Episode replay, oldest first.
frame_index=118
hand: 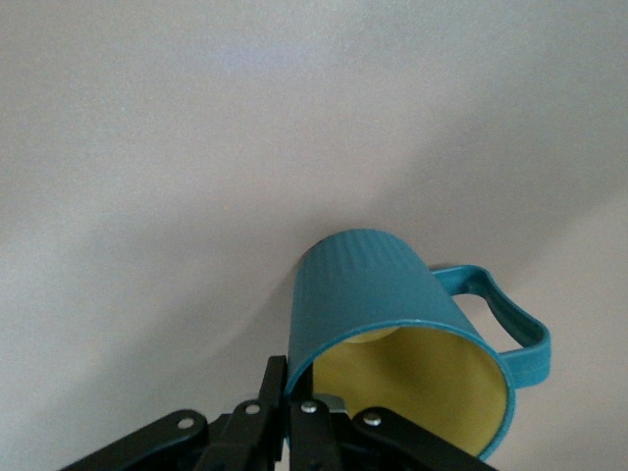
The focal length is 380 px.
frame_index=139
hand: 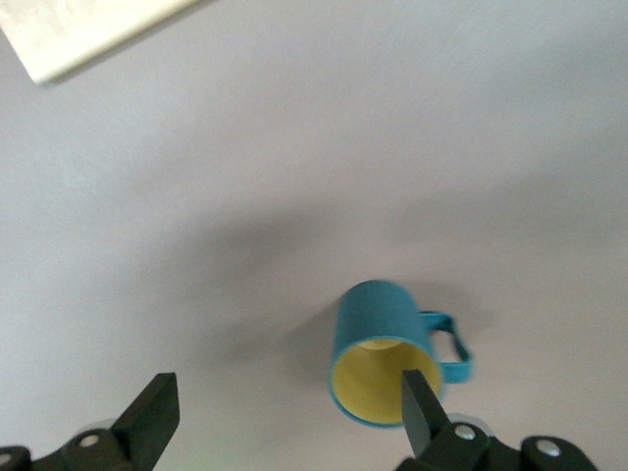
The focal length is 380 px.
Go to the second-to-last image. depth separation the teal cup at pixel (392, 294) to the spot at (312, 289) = 3 centimetres
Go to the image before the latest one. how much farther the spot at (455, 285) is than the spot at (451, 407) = 5 centimetres
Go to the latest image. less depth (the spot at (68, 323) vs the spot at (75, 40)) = the spot at (75, 40)
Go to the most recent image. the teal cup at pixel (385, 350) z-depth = 33 centimetres
